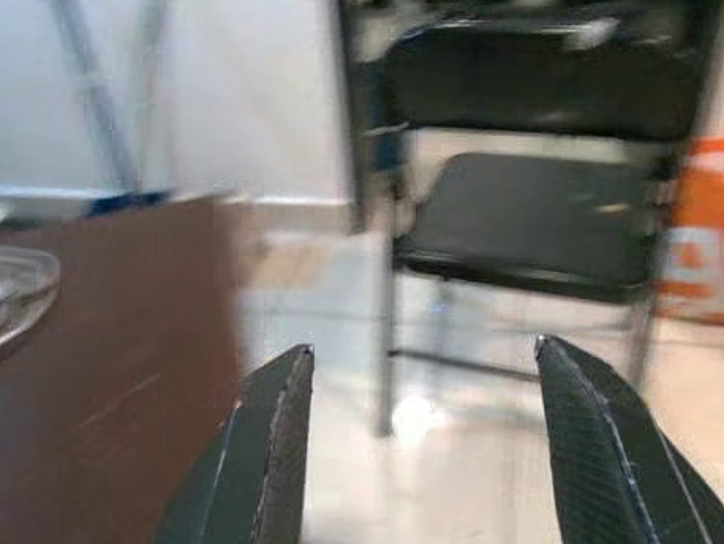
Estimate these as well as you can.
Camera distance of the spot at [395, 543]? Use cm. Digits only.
99.7
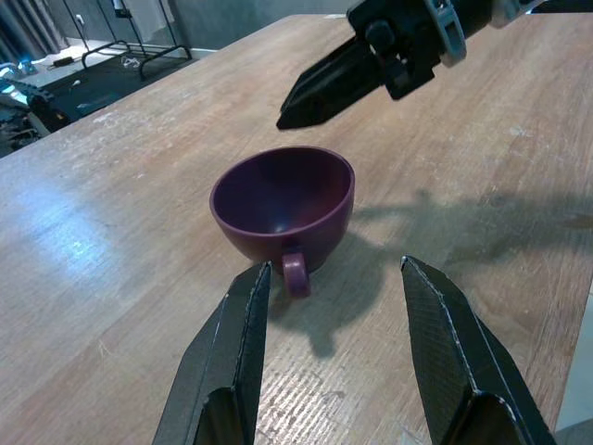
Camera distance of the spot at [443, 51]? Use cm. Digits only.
20.6
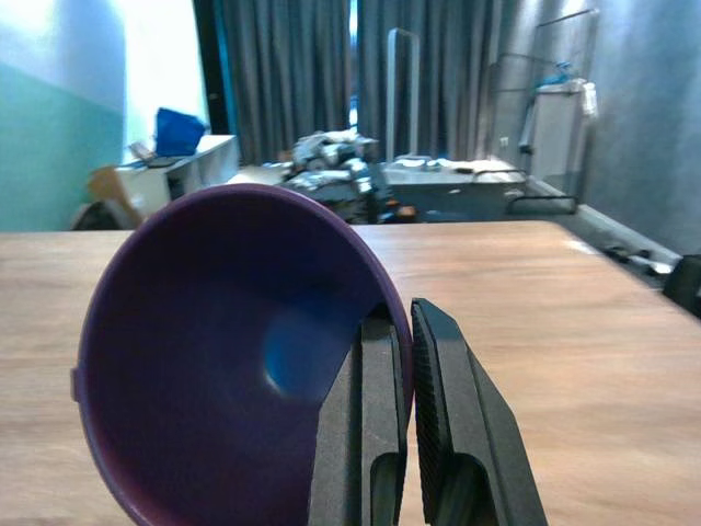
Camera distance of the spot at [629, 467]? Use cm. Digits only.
28.5
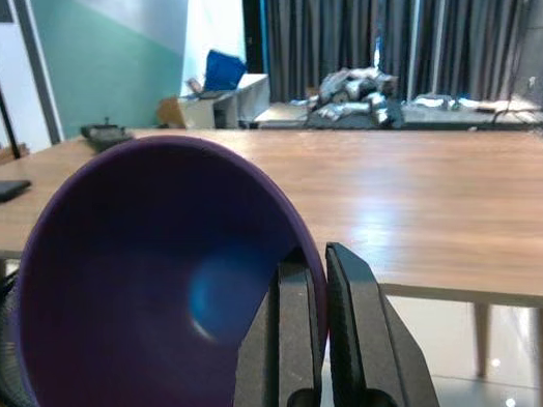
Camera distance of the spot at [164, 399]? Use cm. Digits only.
12.0
